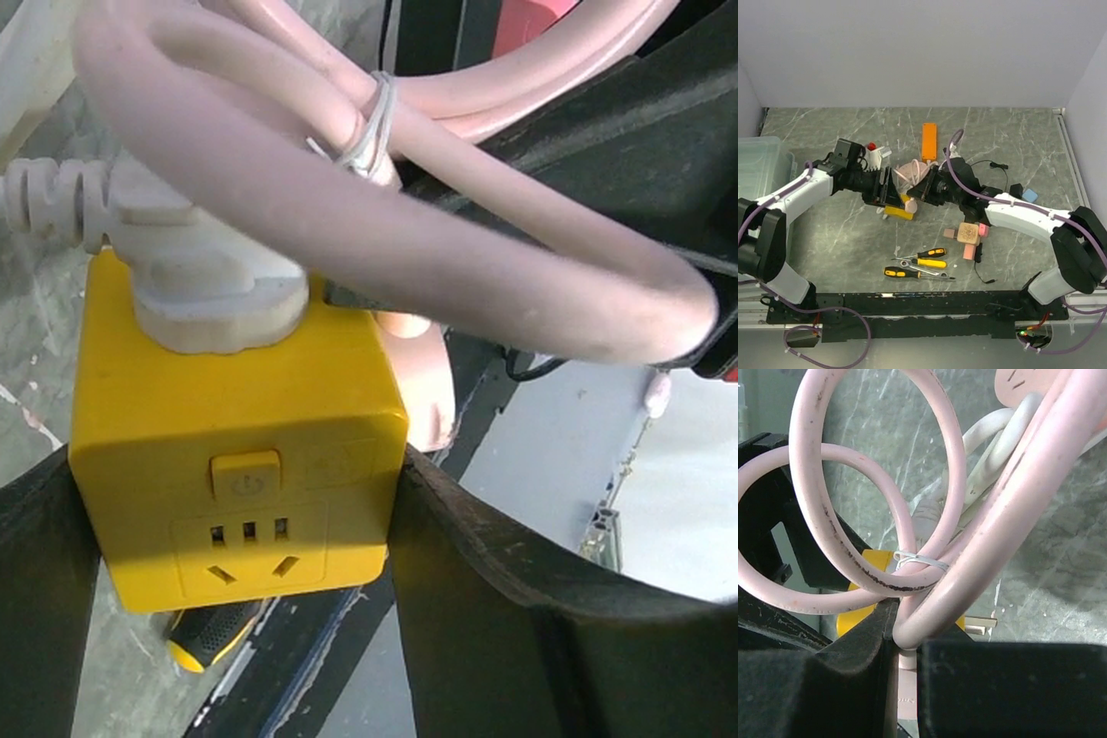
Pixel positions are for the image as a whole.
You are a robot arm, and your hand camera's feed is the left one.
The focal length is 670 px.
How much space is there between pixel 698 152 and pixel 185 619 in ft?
0.852

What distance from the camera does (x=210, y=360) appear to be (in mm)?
113

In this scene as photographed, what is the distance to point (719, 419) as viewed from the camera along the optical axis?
55.96 inches

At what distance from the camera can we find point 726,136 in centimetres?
12.6

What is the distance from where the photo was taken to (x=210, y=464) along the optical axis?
108 millimetres

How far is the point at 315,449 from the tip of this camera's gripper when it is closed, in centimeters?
3.9

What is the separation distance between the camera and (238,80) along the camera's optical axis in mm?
97

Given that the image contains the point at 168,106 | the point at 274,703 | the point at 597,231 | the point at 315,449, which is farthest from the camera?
the point at 274,703

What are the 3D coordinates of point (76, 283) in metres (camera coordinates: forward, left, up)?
(0.221, 0.103, 0.030)

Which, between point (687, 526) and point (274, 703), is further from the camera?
point (687, 526)

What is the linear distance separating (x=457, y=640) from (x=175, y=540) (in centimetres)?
5.5

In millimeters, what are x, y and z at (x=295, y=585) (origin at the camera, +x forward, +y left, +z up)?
(137, 16, -45)

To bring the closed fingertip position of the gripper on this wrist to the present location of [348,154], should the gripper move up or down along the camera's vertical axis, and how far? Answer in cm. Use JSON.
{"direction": "up", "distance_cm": 5.3}

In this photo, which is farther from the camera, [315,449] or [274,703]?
[274,703]

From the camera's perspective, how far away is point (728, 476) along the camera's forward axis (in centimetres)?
157.6

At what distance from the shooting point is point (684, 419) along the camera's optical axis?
1.470 m

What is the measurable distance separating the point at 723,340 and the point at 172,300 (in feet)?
0.359

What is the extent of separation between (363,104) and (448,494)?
0.215 feet

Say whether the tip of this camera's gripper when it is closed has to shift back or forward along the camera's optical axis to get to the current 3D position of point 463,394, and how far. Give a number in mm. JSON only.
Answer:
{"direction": "forward", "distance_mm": 337}

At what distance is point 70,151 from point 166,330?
0.448 feet

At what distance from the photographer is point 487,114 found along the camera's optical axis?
0.118 m

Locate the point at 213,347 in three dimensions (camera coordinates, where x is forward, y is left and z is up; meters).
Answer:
(0.112, 0.027, 0.004)

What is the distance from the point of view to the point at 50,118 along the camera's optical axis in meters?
0.202

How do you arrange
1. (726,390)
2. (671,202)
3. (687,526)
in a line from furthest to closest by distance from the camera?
(687,526), (726,390), (671,202)

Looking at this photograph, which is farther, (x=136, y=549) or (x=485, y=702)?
(x=136, y=549)

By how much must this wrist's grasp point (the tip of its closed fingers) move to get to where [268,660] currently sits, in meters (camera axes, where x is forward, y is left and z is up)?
(0.215, 0.030, -0.143)

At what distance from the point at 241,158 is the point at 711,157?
10.1 centimetres
